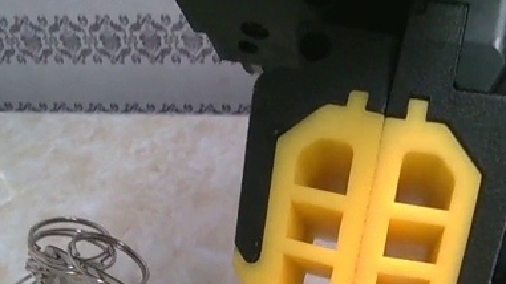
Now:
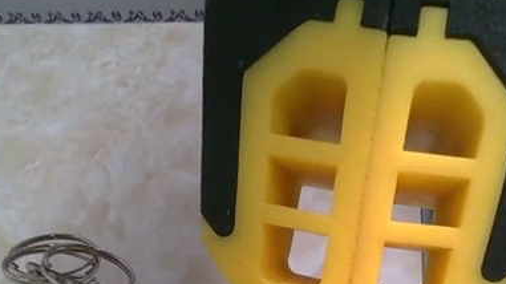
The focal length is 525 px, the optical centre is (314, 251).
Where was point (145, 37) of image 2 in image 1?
[177, 128]
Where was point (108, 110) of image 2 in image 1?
[140, 192]
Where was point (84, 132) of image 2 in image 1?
[118, 211]
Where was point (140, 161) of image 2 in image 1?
[168, 239]
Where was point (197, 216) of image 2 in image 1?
out of view
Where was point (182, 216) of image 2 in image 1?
out of view
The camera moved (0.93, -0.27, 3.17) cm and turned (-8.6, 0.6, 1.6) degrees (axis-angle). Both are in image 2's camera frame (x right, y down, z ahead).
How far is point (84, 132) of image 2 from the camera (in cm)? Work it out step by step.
Same point in image 1: (118, 211)
Lens distortion: small
Corrected for the turn = (118, 211) rotated by (8.6, -0.6, -1.6) degrees = (105, 136)
Parallax in x = 105 - 84 = 21 px
Pixels from centre = 105 - 314 = -209 px
Depth = (focal length · move right - pixels from centre · move ahead) / parallax = (525 · 0.93 - (-209) · 3.17) / 21 = (488.25 - (-662.53)) / 21 = 1150.78 / 21 = 54.8 cm
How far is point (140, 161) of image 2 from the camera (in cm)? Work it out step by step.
Same point in image 1: (168, 239)
Lens distortion: small
Corrected for the turn = (168, 239) rotated by (8.6, -0.6, -1.6) degrees = (159, 163)
Parallax in x = 159 - 140 = 19 px
Pixels from centre = 159 - 314 = -155 px
Depth = (focal length · move right - pixels from centre · move ahead) / parallax = (525 · 0.93 - (-155) · 3.17) / 19 = (488.25 - (-491.35)) / 19 = 979.6 / 19 = 51.6 cm
